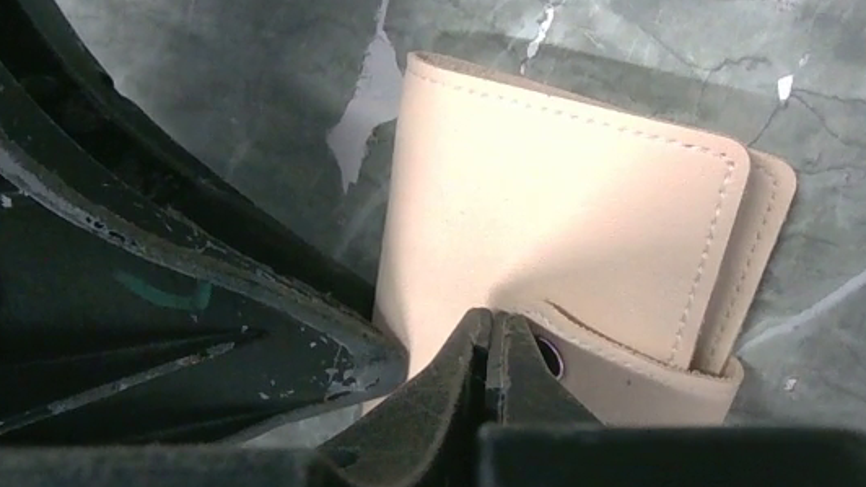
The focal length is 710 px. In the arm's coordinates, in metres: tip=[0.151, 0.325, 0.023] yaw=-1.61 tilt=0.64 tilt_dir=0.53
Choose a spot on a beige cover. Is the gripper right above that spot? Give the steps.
Beige cover: pixel (586, 215)
Spot straight below the gripper: (530, 297)
Offset right in the picture ≈ 0.017 m
Offset up in the picture ≈ 0.026 m
Picture right, in the arm's axes = (cos(yaw), sin(yaw)) = (cos(-1.61), sin(-1.61)) = (-0.039, -0.999)
Picture up, in the arm's axes = (-sin(yaw), cos(yaw)) = (0.999, -0.039)
Move = offset right × picture right + offset up × picture up = 0.017 × (-0.039, -0.999) + 0.026 × (0.999, -0.039) = (0.025, -0.018) m
Goal = tip + move = (0.151, 0.325) + (0.025, -0.018) = (0.176, 0.307) m
Distance to move = √(0.025² + (-0.018)²) = 0.031 m
Lined up (within 0.02 m)? 0.031 ≥ 0.02, so no
